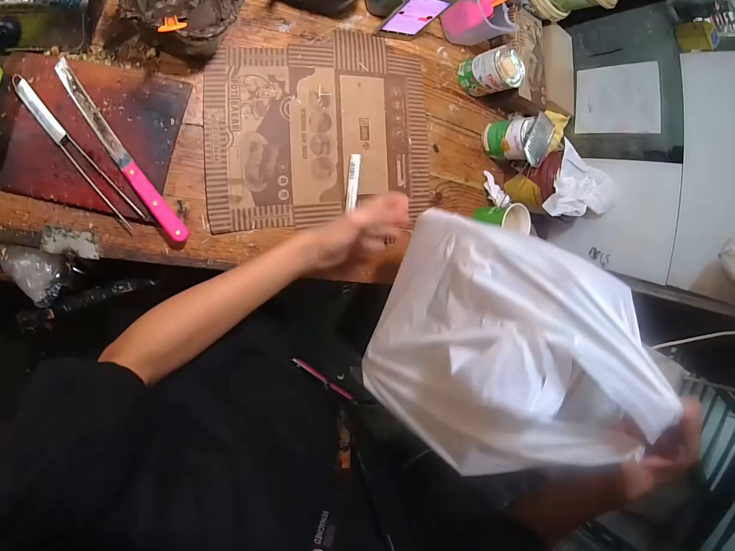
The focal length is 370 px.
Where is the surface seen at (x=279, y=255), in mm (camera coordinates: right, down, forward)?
(-88, -19, 364)

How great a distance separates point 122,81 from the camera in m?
0.343

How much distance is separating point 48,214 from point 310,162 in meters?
0.380

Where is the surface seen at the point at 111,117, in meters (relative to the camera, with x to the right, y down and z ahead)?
(-0.317, -0.192, 0.349)

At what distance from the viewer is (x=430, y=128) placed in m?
0.578

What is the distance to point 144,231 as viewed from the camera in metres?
0.417

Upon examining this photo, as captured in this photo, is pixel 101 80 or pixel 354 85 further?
pixel 354 85

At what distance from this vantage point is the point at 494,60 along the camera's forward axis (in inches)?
19.31

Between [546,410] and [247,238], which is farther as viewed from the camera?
[247,238]

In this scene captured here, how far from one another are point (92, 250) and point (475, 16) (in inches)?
27.94

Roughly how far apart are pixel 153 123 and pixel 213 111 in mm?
83

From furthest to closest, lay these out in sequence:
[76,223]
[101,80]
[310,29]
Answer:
[310,29] > [76,223] > [101,80]

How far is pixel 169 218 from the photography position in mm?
401

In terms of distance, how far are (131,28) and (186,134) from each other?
0.613 ft

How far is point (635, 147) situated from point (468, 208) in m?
0.704

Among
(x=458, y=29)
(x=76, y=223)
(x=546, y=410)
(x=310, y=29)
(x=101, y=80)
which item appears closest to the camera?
(x=546, y=410)

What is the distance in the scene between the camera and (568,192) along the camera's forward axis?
558 millimetres

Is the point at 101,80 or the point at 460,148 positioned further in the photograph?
the point at 460,148

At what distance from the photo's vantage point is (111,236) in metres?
0.395

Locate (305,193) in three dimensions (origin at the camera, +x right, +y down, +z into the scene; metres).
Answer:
(-0.086, -0.114, 0.504)

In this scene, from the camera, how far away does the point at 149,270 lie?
50.2cm

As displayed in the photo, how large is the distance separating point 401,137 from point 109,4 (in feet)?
1.634

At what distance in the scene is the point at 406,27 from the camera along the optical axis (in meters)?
0.470
